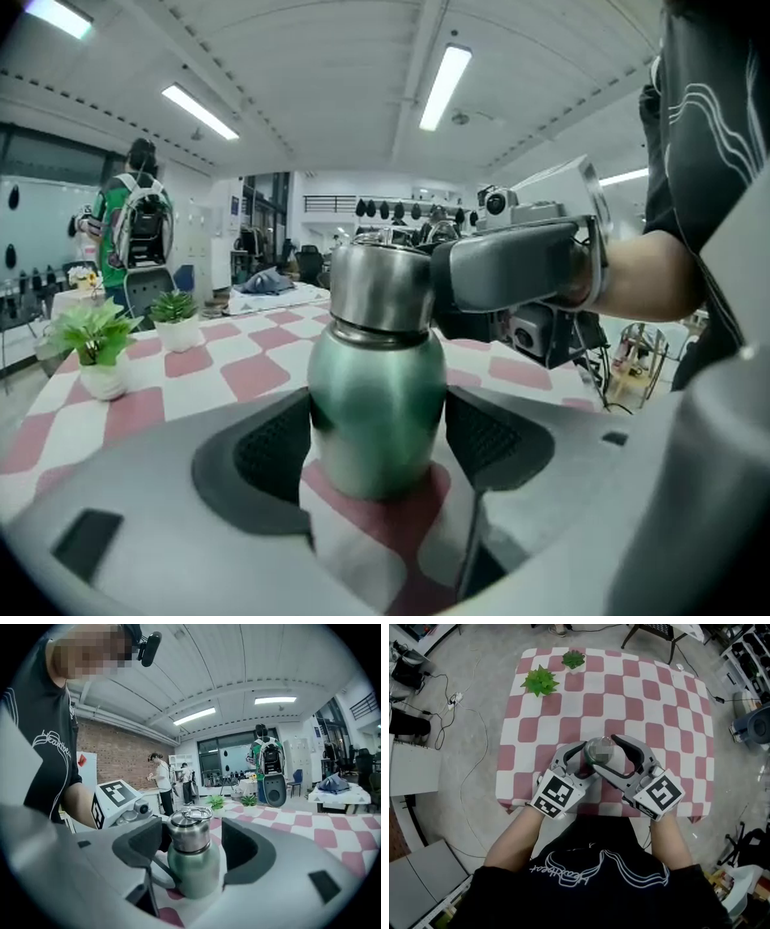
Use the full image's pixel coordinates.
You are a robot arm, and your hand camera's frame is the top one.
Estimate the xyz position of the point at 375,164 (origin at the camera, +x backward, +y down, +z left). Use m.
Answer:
(-3.055, -2.590, 0.158)

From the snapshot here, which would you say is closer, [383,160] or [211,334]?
[211,334]

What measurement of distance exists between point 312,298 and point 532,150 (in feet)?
11.603

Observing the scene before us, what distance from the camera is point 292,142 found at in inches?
93.44

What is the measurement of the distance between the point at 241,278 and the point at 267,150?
9.030 ft

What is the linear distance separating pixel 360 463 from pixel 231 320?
407mm

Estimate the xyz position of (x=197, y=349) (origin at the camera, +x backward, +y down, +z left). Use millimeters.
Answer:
(-217, 65, 271)

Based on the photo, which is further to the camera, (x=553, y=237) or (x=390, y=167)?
(x=390, y=167)

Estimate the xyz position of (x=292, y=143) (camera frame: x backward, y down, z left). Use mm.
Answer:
(-2416, -2706, 1498)

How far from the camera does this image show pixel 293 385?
0.625 ft

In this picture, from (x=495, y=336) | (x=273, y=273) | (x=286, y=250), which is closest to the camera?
(x=495, y=336)

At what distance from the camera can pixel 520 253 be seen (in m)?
0.069

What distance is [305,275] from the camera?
2.875 m

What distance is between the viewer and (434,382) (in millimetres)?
76

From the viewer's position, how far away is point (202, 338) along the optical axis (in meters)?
0.250

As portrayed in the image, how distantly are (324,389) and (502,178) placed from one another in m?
4.640

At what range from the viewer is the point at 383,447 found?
0.231 ft

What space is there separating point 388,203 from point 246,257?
374.9 centimetres

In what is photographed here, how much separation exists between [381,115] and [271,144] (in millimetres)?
1688

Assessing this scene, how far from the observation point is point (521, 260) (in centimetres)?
6.9

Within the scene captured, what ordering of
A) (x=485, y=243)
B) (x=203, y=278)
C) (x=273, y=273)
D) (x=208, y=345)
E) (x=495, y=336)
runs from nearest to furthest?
(x=485, y=243), (x=495, y=336), (x=208, y=345), (x=273, y=273), (x=203, y=278)

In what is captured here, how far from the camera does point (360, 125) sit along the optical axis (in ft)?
6.890

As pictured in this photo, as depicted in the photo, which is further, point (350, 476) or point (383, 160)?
point (383, 160)
